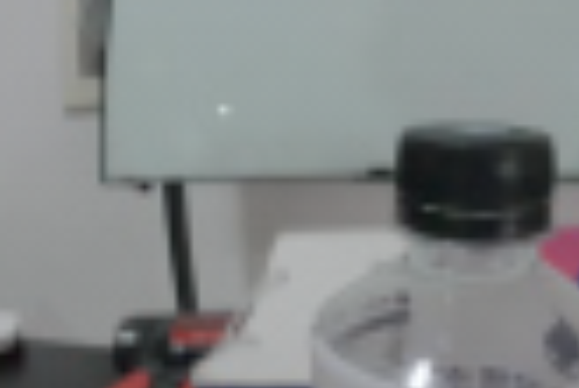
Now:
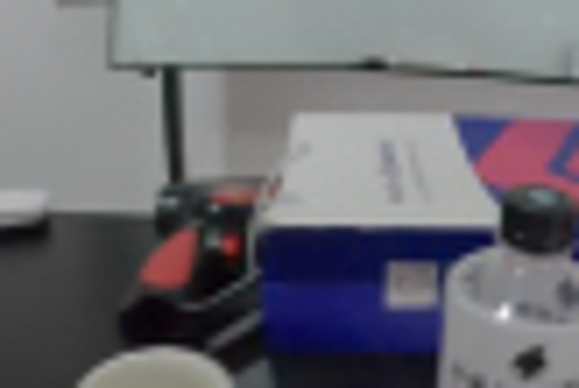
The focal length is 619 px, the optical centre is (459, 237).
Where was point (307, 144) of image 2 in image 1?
[285, 273]
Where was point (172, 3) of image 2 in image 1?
[164, 112]
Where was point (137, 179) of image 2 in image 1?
[157, 299]
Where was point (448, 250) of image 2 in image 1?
out of view
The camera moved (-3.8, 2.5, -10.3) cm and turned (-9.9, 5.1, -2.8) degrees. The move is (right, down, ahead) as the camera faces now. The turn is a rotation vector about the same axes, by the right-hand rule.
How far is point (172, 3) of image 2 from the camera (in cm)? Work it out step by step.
In image 1: (164, 112)
Lens distortion: too large to triangulate
Depth by eye ≈ 78.9 cm
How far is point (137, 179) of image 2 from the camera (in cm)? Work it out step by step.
In image 1: (157, 299)
Lens distortion: too large to triangulate
Depth by eye ≈ 134.8 cm
